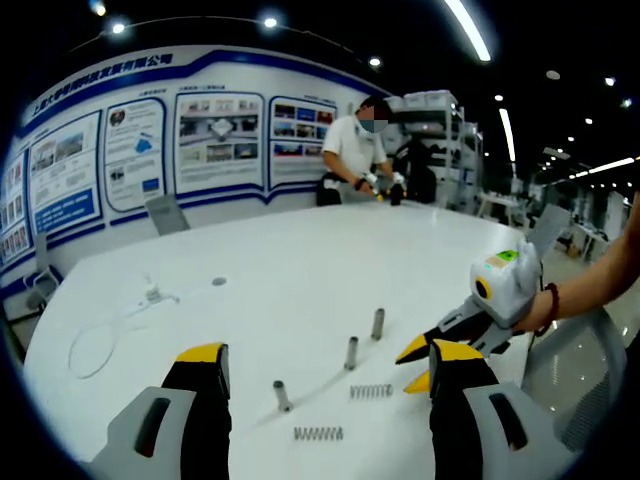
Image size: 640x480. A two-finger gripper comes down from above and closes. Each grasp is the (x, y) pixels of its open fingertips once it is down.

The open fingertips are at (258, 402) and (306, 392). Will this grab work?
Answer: Yes

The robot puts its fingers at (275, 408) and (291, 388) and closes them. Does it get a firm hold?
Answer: Yes

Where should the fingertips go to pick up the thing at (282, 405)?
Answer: [[271, 389], [294, 405]]

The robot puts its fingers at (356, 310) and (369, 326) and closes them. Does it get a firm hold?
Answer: No

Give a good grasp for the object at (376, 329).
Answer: [[364, 330], [389, 322]]

